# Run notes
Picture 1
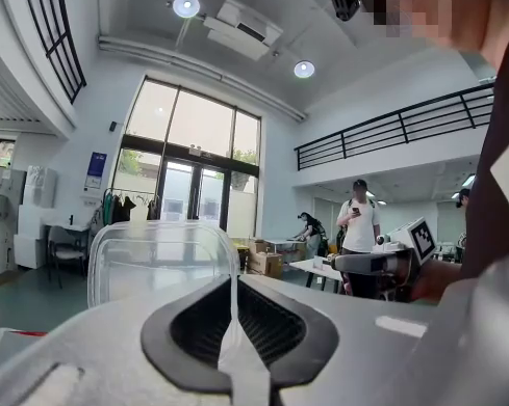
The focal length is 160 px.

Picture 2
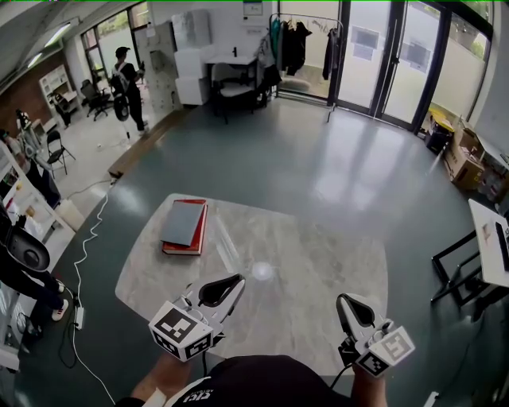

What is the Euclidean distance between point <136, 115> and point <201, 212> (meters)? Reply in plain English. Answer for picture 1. Best guess: 2.71 m.
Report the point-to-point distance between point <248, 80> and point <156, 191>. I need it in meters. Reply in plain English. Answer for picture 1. Close to 3.82 m.
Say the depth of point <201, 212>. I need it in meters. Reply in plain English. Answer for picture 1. I'd estimate 3.43 m.
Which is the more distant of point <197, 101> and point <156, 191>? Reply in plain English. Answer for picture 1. Point <197, 101>.
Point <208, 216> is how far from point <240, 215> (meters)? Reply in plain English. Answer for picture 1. Close to 0.89 m.
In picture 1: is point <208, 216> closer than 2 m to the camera no
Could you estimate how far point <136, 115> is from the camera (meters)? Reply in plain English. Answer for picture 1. I'd estimate 2.56 m.
